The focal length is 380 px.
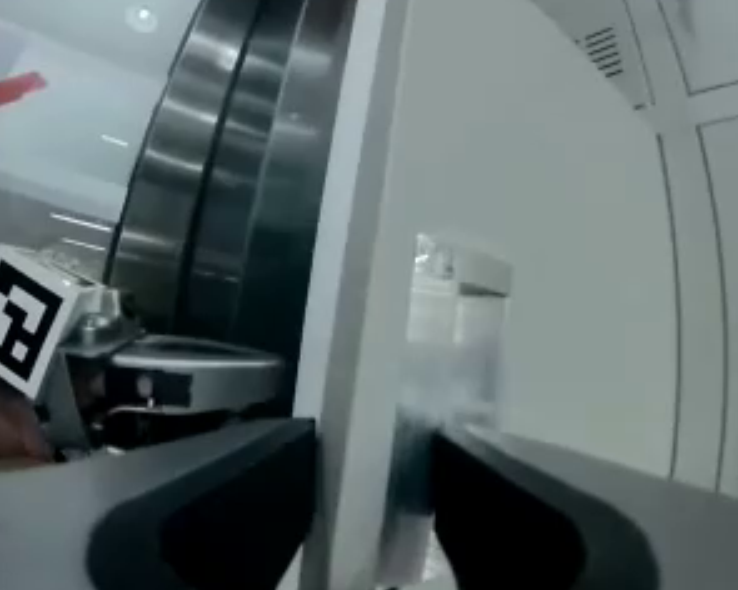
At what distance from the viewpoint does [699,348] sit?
0.204 meters

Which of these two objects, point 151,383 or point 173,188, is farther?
point 173,188

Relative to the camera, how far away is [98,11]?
1.298ft

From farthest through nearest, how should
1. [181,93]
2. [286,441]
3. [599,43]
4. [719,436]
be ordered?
[181,93] > [599,43] > [719,436] > [286,441]

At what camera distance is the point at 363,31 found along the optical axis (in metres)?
0.438

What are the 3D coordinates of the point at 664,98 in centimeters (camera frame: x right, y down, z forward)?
(24.1, -15.2, 23.0)

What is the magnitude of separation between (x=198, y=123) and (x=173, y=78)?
81 mm

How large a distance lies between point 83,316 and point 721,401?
39.4cm

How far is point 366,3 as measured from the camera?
440 mm

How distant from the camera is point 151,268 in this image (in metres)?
0.466

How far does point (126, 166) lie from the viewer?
17.58 inches

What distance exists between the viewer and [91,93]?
0.407 m

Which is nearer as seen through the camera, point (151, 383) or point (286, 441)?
point (286, 441)

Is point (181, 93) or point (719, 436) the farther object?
point (181, 93)

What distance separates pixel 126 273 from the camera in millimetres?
446

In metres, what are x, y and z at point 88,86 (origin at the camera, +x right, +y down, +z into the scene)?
(-0.392, -0.272, 0.404)

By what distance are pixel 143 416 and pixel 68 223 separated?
35.0 centimetres

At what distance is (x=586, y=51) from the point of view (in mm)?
284

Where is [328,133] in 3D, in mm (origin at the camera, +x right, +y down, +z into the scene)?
(-46, -179, 395)

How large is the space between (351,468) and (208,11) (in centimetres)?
69.6

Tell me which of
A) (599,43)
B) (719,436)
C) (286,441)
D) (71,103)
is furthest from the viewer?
(71,103)

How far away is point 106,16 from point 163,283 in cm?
41.1

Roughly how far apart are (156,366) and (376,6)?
0.538m
